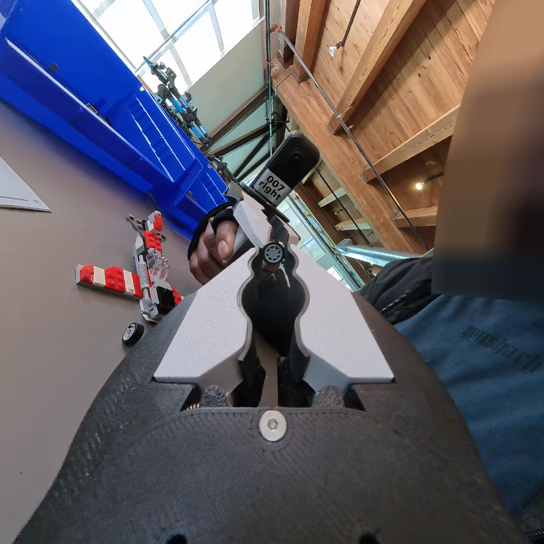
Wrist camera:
Question: Of the half-built model @ [147, 265] and pixel [29, 307], which is a longer way from the camera?
Answer: the half-built model @ [147, 265]

Question: Of pixel [419, 73] and the worktop @ [59, 265], which is a longer way from the camera?
Answer: pixel [419, 73]

Question: Of pixel [163, 13] and the small wheel @ [273, 254], which is a longer way from the camera?
Answer: pixel [163, 13]

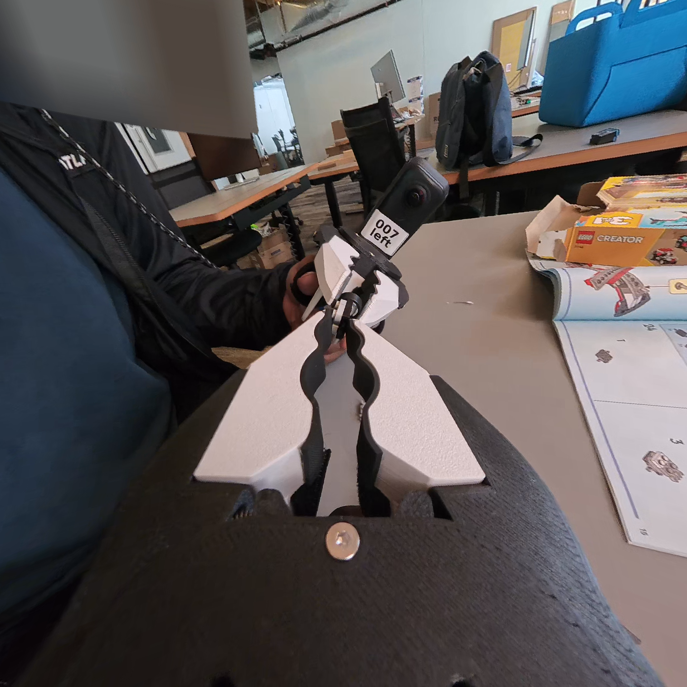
Question: Of the blue felt tote @ [613, 74] and the torn-open yellow cardboard box @ [624, 238], which is a longer way from the camera?
Answer: the blue felt tote

Question: Of pixel [614, 243] and the dark backpack @ [472, 111], which is a longer way from the camera?
Answer: the dark backpack @ [472, 111]

Question: Of pixel [381, 106] and pixel [416, 342], which is a longer way from the camera?
Answer: pixel [381, 106]

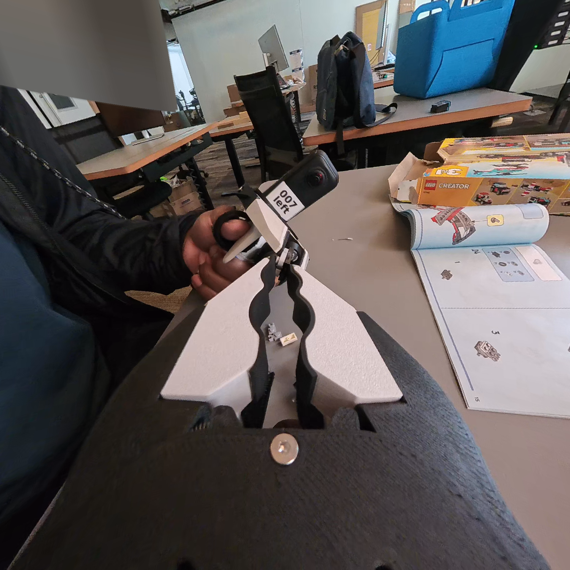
Question: Of the grey table @ [370, 246] and the open instruction booklet @ [493, 308], which is a longer way from the camera?
Answer: the grey table

Question: Of pixel [277, 146] and pixel [522, 274], which is a longer way from the camera?
Answer: pixel [277, 146]

Question: Of pixel [521, 250] and pixel [95, 180], which is a longer way from the camera?
Answer: pixel [95, 180]

